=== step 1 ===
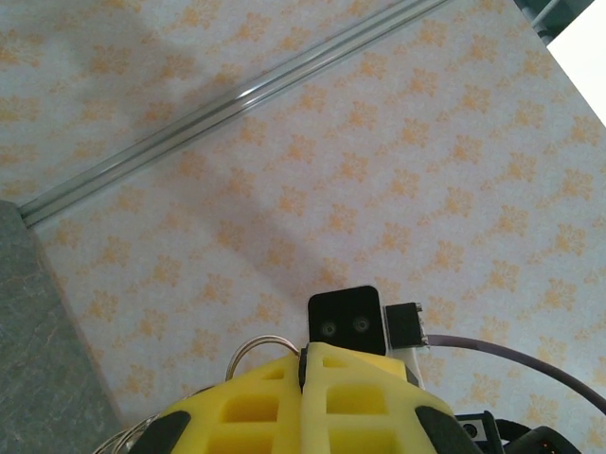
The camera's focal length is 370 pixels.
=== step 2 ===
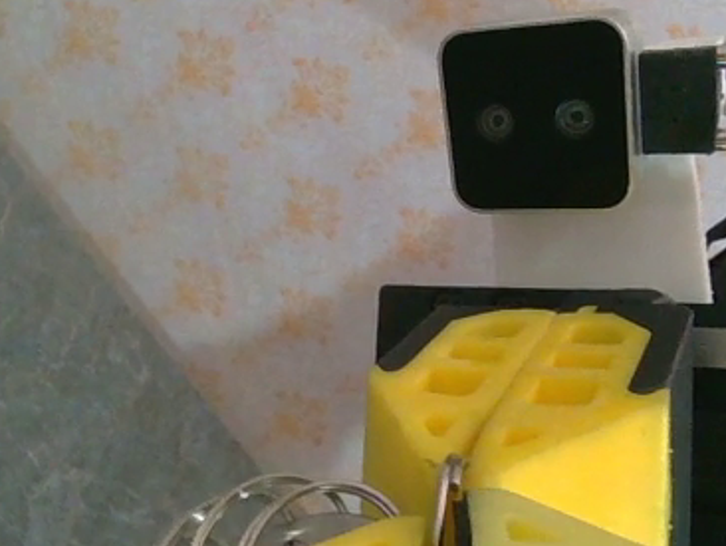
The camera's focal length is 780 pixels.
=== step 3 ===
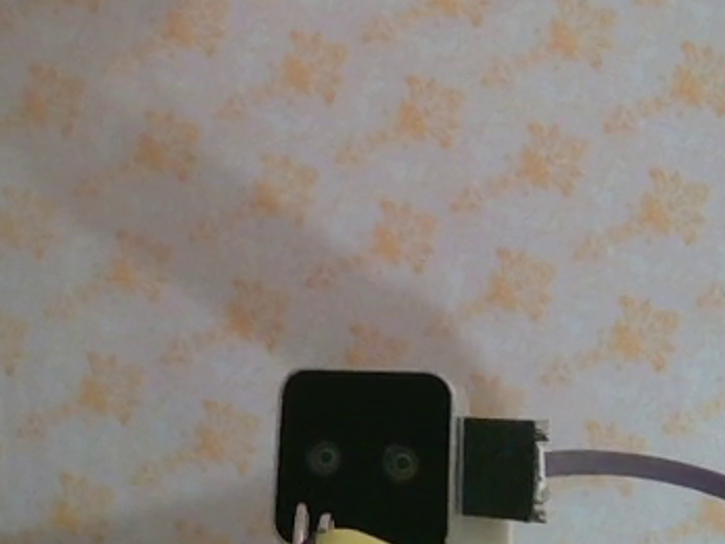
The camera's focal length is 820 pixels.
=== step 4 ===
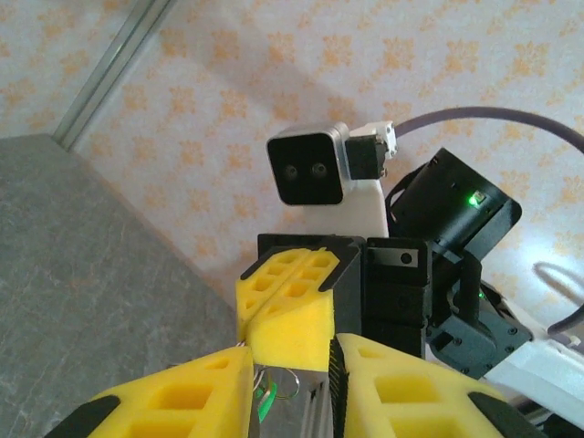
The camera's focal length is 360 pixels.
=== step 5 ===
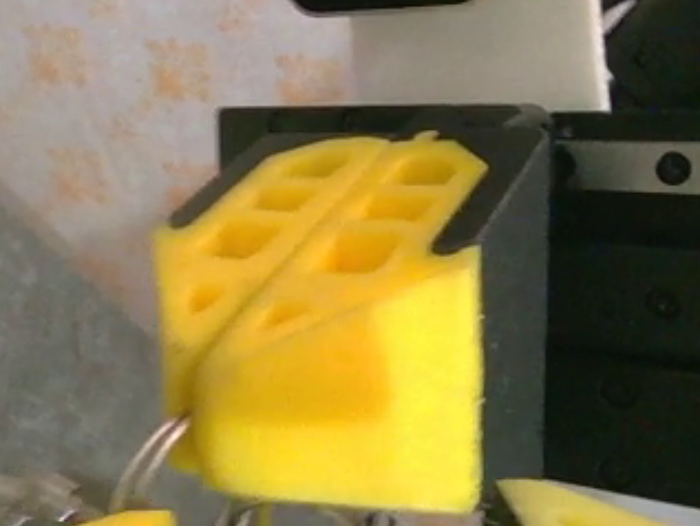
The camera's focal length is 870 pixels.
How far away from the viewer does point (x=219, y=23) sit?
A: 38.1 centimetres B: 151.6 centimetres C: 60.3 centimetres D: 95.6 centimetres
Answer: C
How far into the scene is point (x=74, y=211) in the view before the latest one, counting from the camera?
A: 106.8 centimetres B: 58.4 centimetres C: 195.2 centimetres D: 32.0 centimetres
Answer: B
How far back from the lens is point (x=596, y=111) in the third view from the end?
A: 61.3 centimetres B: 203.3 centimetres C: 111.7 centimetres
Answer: A
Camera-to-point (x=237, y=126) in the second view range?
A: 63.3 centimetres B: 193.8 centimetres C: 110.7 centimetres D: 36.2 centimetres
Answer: A
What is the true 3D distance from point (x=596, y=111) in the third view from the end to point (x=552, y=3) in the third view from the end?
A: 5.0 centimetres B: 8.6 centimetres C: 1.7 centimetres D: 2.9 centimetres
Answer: B
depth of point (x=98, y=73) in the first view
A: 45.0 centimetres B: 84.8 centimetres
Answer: A
